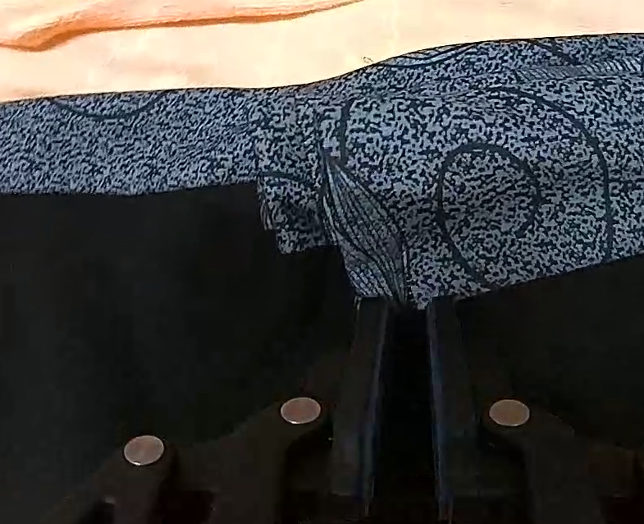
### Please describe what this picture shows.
A dark robotic gripper with round metallic fasteners is positioned at a folded grey-blue patterned fabric, with black areas below the fabric and a pale peach surface behind it.

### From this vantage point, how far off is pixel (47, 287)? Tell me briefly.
13.5 cm, roughly.

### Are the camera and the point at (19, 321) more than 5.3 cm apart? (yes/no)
yes

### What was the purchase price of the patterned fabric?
The photo cannot show that.

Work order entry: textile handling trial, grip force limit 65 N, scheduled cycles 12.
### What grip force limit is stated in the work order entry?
65 N

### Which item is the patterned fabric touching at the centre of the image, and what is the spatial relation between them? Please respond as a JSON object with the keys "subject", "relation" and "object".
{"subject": "patterned fabric", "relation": "next to", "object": "gripper fingers"}

